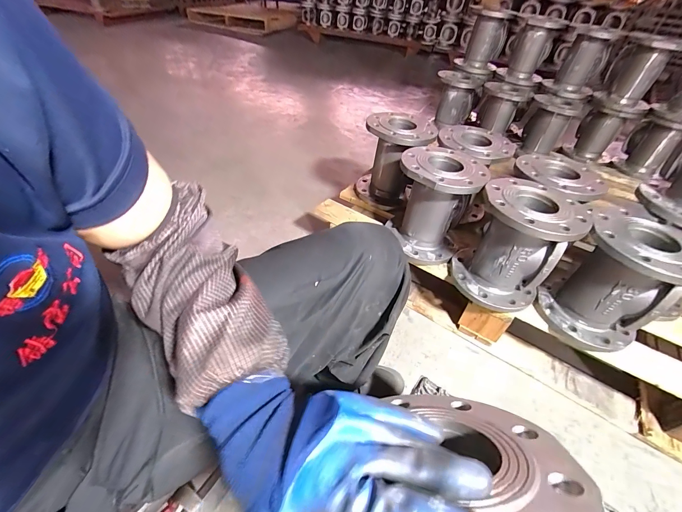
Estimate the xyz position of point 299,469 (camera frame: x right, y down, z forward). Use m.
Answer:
(-0.026, 0.133, 0.194)

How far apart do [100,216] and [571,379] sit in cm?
93.9

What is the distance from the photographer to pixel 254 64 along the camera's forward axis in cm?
235.3

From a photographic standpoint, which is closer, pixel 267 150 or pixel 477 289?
pixel 477 289

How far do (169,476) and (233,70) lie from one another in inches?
102.82

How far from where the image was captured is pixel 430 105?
2.15 metres

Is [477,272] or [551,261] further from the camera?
[477,272]

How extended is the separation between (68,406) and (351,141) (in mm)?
1680

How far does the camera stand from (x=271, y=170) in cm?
144.3

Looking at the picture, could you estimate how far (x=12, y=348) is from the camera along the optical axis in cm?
15.8

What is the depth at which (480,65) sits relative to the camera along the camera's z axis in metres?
1.38

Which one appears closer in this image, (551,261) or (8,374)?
(8,374)

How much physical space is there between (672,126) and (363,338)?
1527mm

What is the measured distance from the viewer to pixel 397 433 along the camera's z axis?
22.5 cm

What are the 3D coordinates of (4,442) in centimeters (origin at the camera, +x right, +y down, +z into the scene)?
(-18.0, 10.0, 16.7)

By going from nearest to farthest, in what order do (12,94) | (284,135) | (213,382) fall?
(12,94)
(213,382)
(284,135)

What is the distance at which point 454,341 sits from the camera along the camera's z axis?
0.81 metres

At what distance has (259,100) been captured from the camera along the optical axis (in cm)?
191.3

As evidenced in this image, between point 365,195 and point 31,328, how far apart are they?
86.9cm

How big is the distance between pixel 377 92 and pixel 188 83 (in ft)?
4.08

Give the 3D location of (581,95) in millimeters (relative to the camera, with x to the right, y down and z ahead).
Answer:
(919, -611, 1189)

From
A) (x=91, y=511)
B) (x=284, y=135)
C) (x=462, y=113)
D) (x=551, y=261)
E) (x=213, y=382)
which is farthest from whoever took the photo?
(x=284, y=135)

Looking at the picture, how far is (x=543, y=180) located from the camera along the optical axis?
2.209 feet
